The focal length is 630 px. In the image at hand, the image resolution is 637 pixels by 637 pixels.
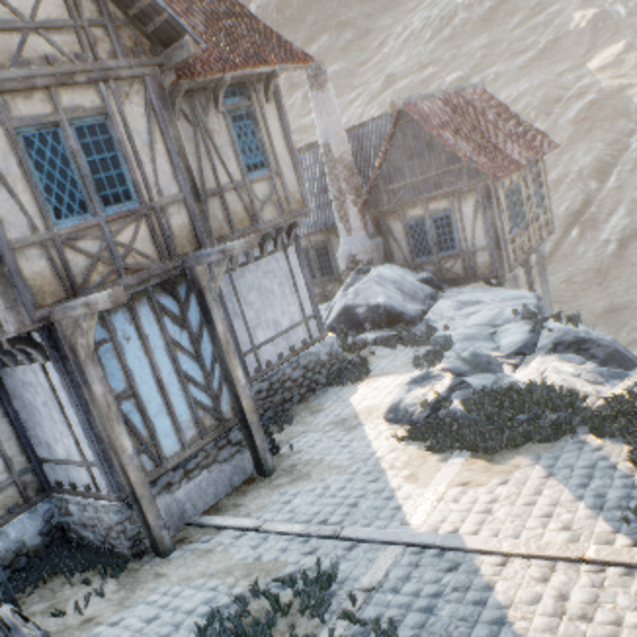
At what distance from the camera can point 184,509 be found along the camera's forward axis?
10.1 m

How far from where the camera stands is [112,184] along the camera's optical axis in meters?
9.69

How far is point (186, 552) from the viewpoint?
29.8 ft

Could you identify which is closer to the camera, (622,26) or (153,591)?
(153,591)

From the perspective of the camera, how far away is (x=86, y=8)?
32.2 feet

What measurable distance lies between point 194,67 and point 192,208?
323 centimetres

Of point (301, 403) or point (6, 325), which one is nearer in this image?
point (6, 325)

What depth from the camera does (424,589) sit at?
22.4 ft

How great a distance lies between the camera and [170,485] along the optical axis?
9901 millimetres

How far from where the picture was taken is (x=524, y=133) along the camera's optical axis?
25.4 m

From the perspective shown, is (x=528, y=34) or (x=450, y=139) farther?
(x=528, y=34)

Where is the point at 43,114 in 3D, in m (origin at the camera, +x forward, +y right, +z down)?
(8.97, -3.85, -2.76)

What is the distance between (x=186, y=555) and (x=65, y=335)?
375 centimetres

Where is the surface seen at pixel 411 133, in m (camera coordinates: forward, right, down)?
(21.56, 2.76, -5.55)

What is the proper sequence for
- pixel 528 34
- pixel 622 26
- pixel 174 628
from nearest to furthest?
pixel 174 628 → pixel 622 26 → pixel 528 34

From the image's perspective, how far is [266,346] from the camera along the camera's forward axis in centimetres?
1445

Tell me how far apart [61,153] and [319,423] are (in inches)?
279

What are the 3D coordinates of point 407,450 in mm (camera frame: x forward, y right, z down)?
(10608, 1476, 2289)

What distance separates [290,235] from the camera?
604 inches

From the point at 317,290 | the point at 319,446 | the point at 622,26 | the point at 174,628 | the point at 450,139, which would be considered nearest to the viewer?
the point at 174,628

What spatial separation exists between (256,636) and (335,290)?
775 inches

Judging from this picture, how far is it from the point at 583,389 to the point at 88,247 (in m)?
8.10

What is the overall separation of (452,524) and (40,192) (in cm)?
716
